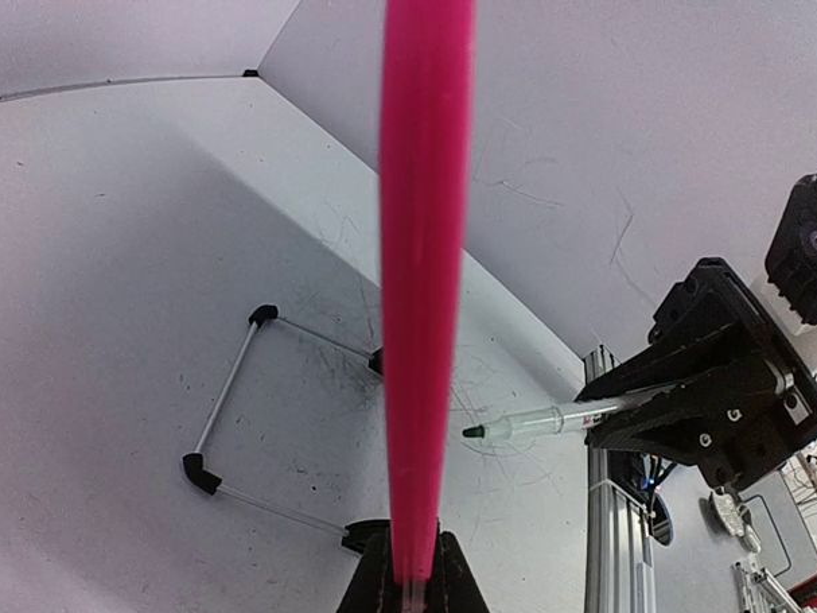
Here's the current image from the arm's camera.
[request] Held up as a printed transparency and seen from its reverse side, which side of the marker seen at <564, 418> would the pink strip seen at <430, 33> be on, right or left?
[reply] Right
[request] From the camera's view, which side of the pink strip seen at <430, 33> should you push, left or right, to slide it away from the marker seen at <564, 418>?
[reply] Right
